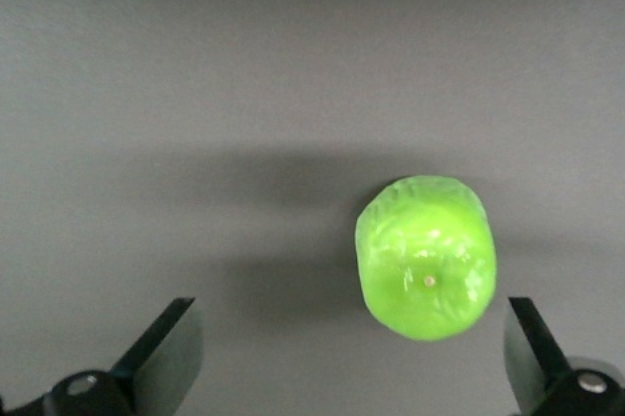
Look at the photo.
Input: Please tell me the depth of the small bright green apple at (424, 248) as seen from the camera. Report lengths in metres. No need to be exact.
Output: 0.21 metres
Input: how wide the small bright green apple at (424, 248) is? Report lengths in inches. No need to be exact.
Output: 2 inches
